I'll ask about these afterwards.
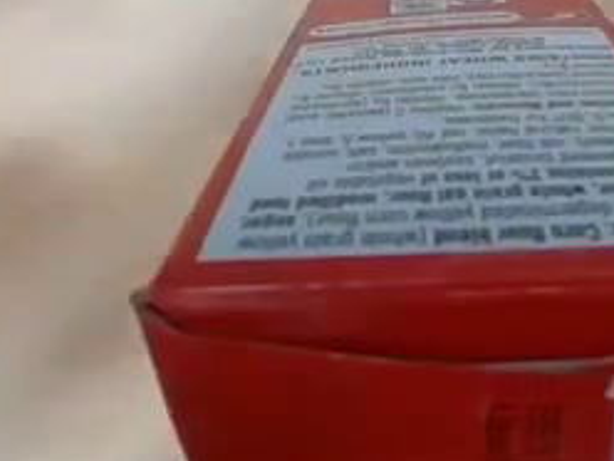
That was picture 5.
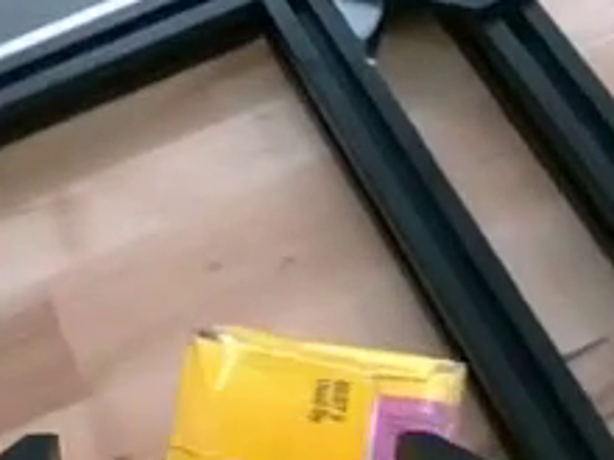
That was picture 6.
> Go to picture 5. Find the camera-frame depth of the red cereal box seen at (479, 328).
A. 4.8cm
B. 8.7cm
A. 4.8cm
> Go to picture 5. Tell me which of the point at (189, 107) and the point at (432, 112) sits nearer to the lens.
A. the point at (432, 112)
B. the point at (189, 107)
A. the point at (432, 112)
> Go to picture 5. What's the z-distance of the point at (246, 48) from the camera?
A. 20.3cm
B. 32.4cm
B. 32.4cm
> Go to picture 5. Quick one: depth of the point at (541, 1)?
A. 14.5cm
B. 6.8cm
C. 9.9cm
C. 9.9cm
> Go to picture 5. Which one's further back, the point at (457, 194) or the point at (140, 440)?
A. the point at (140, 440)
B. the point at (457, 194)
A. the point at (140, 440)
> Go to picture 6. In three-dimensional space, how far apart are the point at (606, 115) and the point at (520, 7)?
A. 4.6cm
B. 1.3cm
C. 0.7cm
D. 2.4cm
A. 4.6cm
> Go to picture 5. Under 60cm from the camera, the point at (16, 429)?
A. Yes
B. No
A. Yes
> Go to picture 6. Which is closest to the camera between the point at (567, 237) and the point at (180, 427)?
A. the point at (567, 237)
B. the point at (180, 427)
B. the point at (180, 427)
